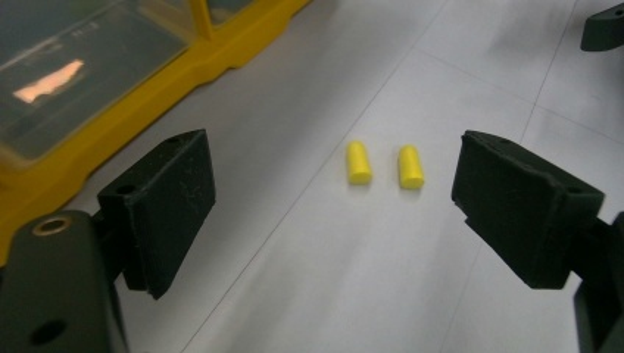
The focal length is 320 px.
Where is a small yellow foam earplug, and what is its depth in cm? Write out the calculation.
Pixel: (361, 172)
Edge pixels: (357, 141), (360, 184)
Span in pixels = √((360 − 357)² + (184 − 141)²) = 43 px
True span ≈ 2.4 cm
Depth = focal length × true span / span in pixels = 320 × 2.4 / 43 = 17.9 cm
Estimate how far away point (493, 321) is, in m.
0.14
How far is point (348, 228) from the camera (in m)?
0.16
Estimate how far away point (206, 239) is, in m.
0.15
